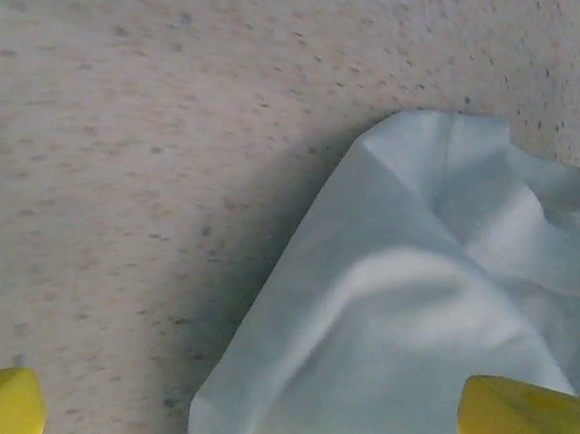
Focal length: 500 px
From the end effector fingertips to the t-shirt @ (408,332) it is 11 cm.
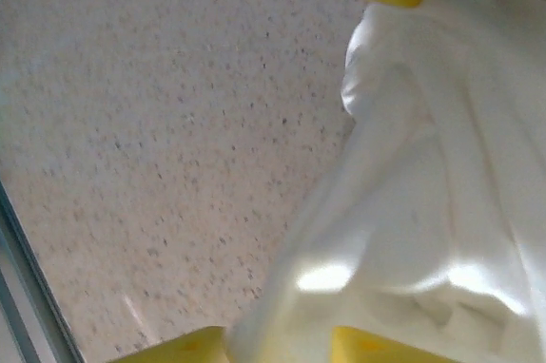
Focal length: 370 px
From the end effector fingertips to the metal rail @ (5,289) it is 24 cm.
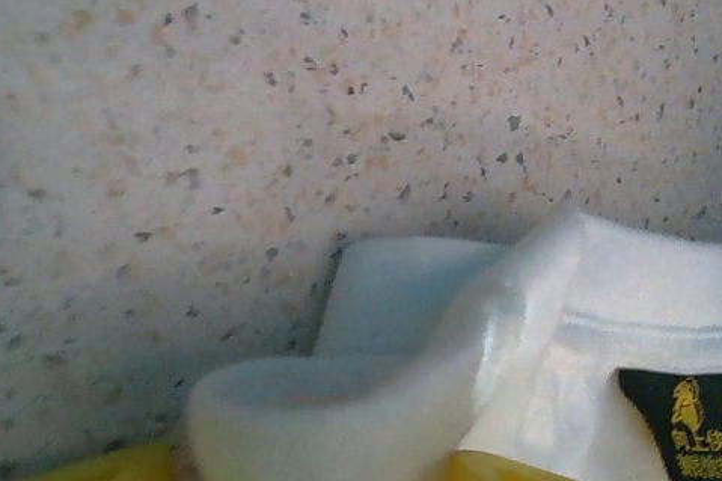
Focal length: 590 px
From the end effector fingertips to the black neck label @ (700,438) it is 10 cm.
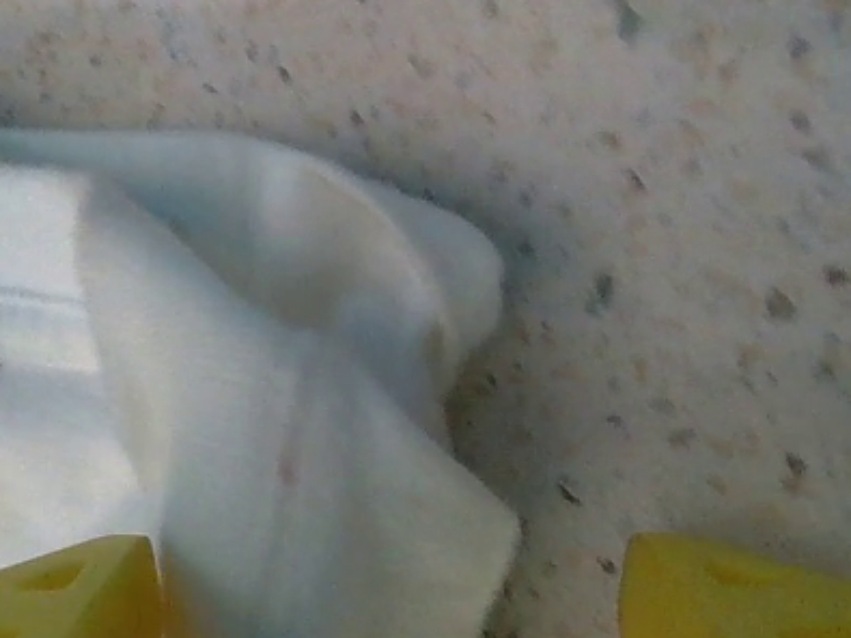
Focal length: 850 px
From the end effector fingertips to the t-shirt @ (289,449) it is 2 cm.
